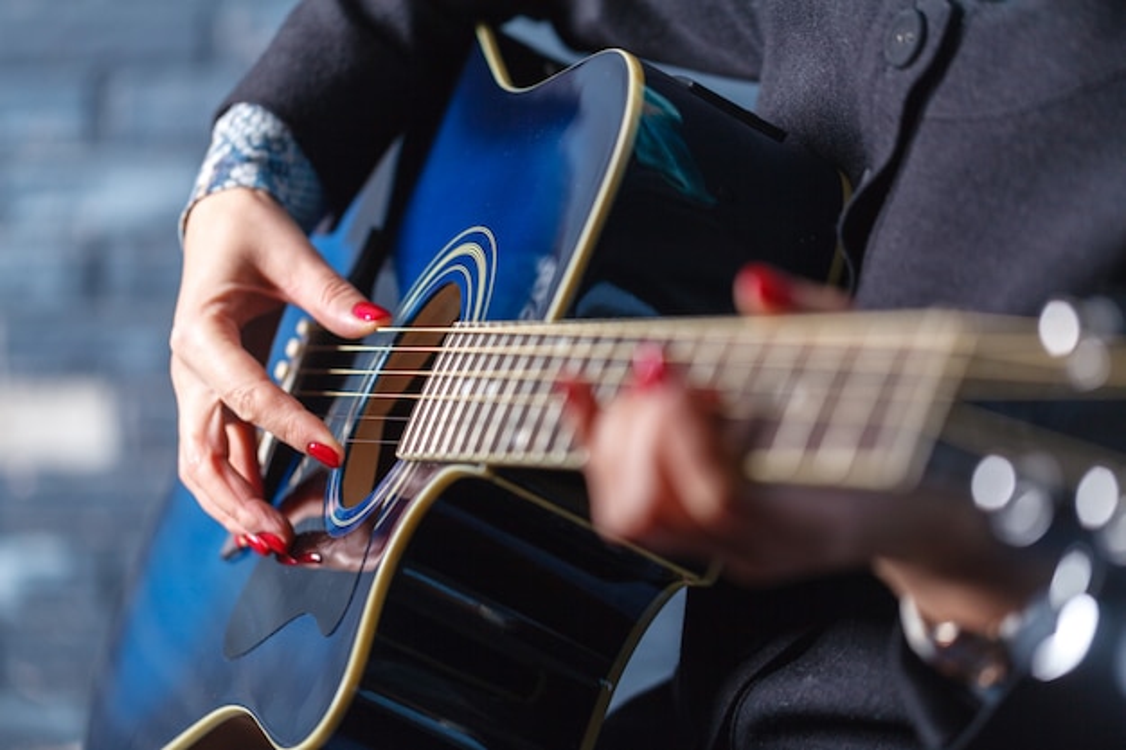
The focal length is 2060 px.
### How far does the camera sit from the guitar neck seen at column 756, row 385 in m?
0.610m from the camera.

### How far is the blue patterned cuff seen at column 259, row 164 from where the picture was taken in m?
0.956m, roughly.

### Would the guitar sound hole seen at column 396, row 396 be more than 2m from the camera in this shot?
nope

